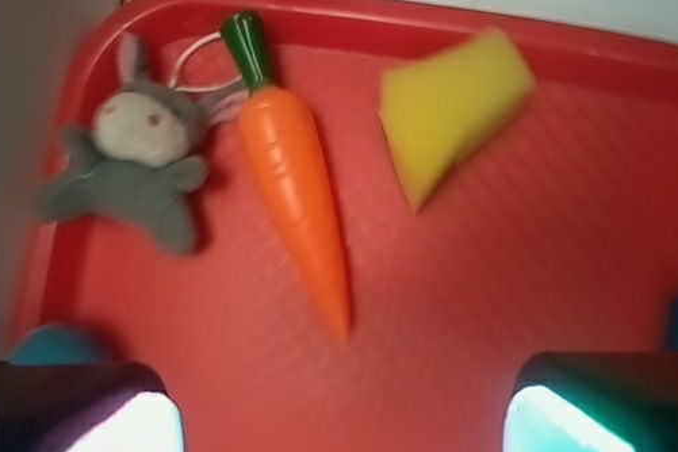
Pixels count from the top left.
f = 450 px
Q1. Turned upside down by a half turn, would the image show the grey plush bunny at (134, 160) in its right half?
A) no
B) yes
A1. B) yes

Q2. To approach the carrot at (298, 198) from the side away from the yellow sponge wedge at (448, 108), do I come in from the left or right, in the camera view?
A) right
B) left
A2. B) left

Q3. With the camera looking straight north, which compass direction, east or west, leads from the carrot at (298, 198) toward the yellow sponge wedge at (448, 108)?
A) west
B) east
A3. B) east

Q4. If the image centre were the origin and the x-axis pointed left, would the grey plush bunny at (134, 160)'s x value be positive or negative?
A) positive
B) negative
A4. A) positive

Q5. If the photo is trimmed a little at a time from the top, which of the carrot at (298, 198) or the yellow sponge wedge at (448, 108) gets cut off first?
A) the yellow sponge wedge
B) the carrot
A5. A) the yellow sponge wedge

